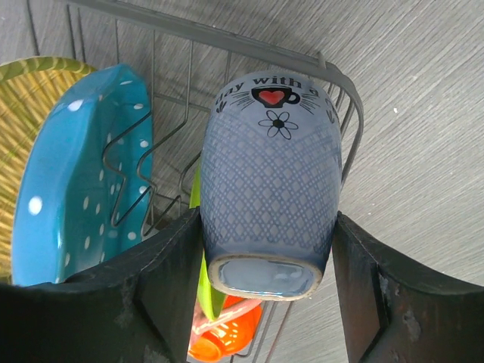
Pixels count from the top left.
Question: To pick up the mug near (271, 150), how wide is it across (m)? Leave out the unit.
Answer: 0.056

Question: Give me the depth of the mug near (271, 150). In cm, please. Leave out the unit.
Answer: 11.7

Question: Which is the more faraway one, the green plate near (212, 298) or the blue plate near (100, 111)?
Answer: green plate

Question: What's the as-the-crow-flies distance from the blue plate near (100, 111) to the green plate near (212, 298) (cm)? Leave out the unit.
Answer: 13.0

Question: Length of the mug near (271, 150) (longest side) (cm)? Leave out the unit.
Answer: 9.4

